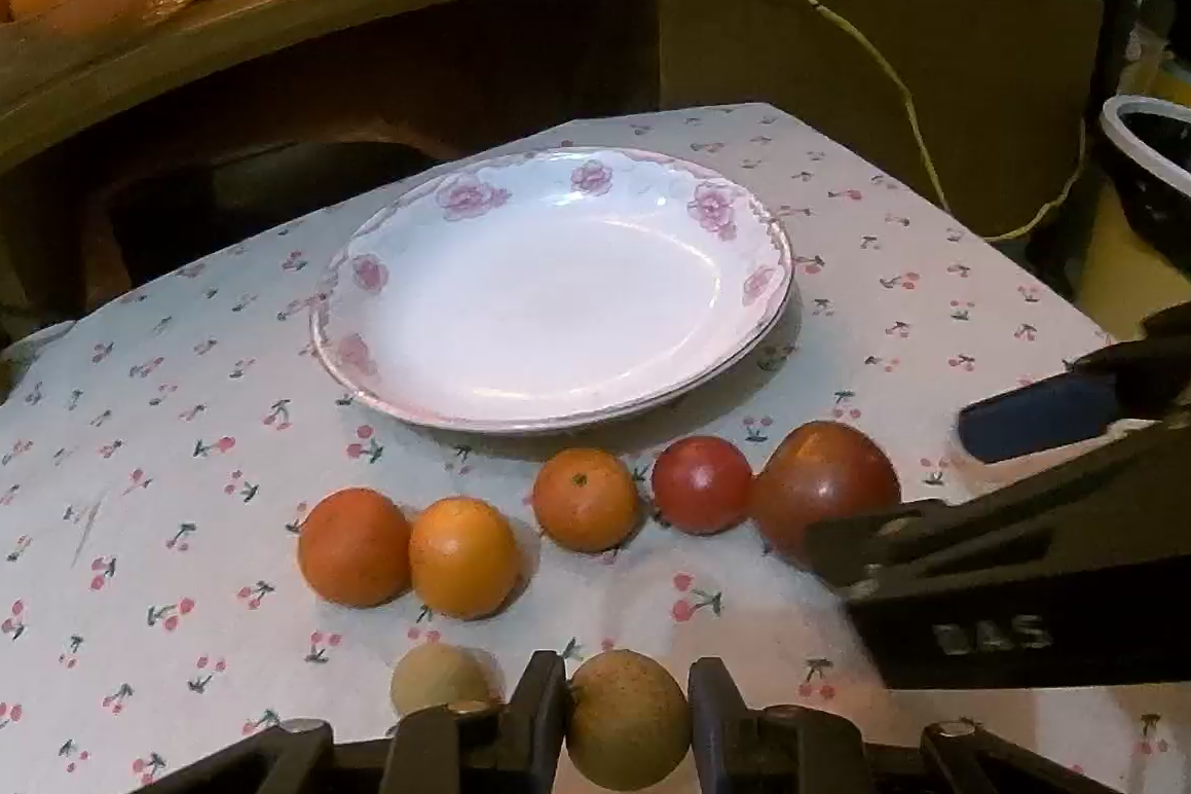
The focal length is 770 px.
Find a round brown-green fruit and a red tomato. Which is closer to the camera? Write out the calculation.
Round brown-green fruit: pixel (627, 718), depth: about 14.1 cm
Red tomato: pixel (702, 483), depth: about 22.4 cm
Compare the depths: 14.1 < 22.4
Closer to the camera: round brown-green fruit
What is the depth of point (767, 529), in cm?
21.6
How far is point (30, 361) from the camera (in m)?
0.325
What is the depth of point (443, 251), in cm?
32.6
